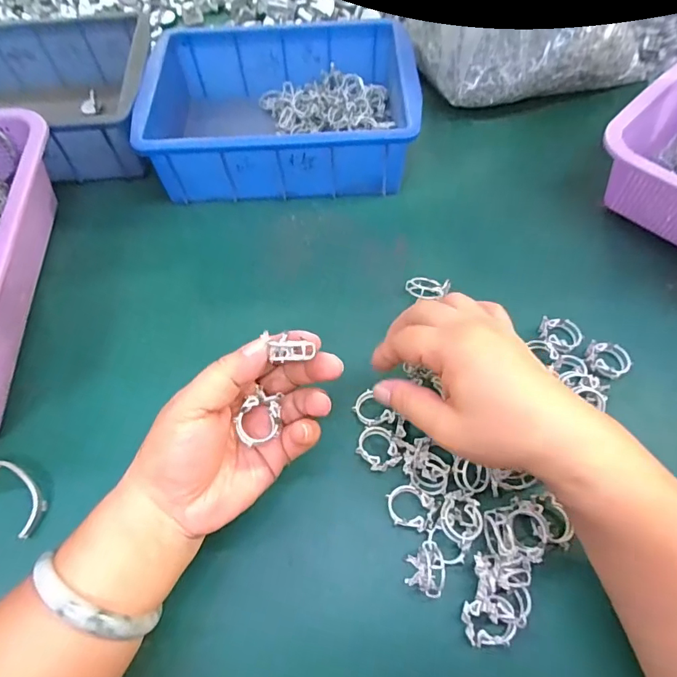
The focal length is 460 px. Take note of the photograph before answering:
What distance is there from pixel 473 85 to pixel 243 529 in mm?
447

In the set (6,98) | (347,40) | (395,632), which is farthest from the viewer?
(6,98)

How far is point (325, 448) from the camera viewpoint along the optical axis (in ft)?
1.041

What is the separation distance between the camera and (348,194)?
0.432 meters

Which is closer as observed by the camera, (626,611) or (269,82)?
(626,611)

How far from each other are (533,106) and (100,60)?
47.2 centimetres

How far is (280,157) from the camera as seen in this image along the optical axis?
1.290 feet

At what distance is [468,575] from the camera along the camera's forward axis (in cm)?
27.4

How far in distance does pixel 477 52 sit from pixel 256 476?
440 millimetres

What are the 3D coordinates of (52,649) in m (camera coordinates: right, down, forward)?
(-0.136, 0.148, 0.216)

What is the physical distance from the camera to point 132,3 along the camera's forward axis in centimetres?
57.2

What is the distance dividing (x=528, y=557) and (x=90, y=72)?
62.4cm

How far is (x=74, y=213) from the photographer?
0.436m

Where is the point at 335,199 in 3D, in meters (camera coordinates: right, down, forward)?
(-0.003, -0.132, 0.431)

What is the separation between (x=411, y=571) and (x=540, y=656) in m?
0.082

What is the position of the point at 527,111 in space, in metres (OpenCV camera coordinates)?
(0.203, -0.243, 0.487)

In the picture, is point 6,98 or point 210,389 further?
point 6,98

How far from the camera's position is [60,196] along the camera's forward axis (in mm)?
442

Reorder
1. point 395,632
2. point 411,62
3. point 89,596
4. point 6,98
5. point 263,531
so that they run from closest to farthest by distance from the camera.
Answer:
point 89,596, point 395,632, point 263,531, point 411,62, point 6,98

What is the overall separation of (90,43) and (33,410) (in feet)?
1.305

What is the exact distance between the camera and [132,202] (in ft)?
1.445

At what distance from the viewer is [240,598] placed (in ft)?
0.916

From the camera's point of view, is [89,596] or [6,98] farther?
[6,98]
